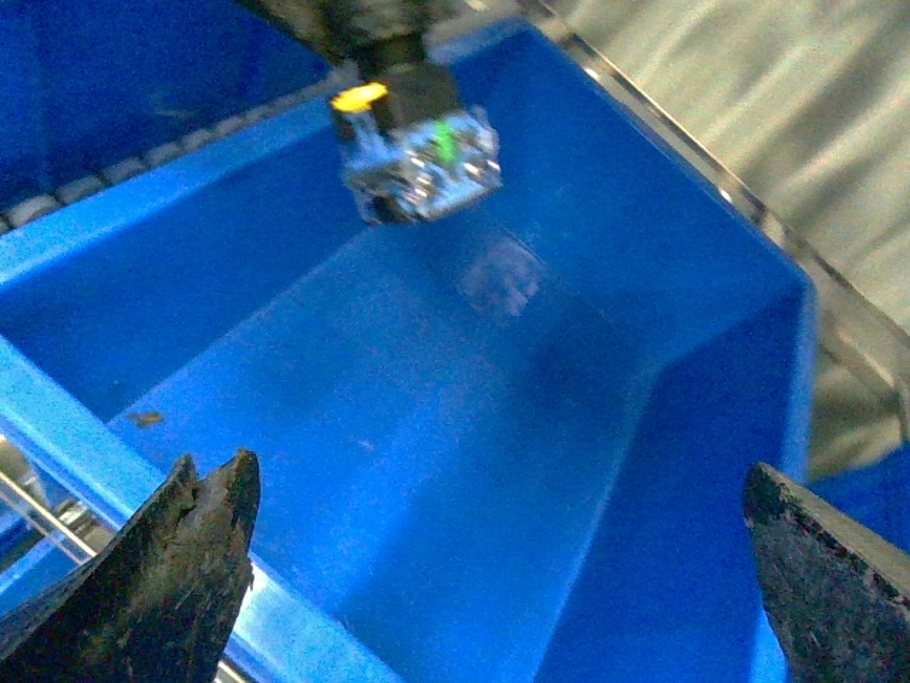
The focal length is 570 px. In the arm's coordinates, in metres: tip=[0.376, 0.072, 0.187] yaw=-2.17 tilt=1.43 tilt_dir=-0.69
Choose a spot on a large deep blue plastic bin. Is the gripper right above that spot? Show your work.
Large deep blue plastic bin: pixel (506, 406)
Where the gripper would land: (271, 676)
Gap right in the image ≈ 0.180 m
Gap up in the image ≈ 0.285 m
Image right, in the arm's axes = (cos(yaw), sin(yaw)) = (cos(-2.17), sin(-2.17)) = (-0.564, -0.826)
Image up, in the arm's axes = (-sin(yaw), cos(yaw)) = (0.826, -0.564)
Move = gap right × image right + gap up × image up = 0.180 × (-0.564, -0.826) + 0.285 × (0.826, -0.564) = (0.134, -0.309) m
Target = tip + move = (0.376, 0.072) + (0.134, -0.309) = (0.510, -0.237) m
Distance to move = √(0.134² + (-0.309)²) = 0.337 m
Lined up (within 0.02 m)? 0.337 ≥ 0.02, so no
